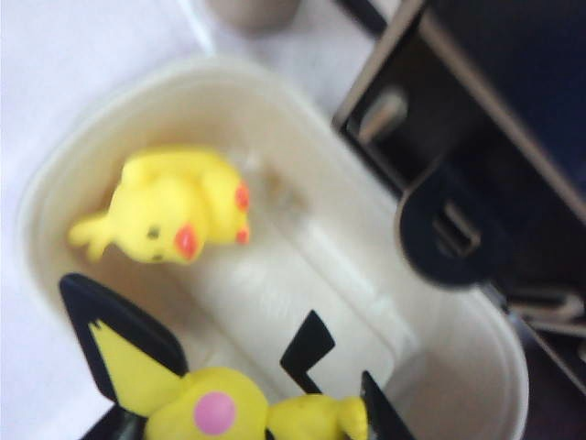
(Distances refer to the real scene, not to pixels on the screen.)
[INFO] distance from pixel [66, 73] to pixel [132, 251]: 10.1 cm
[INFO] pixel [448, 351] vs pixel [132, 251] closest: pixel [132, 251]
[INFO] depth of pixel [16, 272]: 17.7 cm
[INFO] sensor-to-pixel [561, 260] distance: 12.0 cm
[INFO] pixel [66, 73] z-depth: 19.3 cm
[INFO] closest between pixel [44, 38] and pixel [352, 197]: pixel [352, 197]
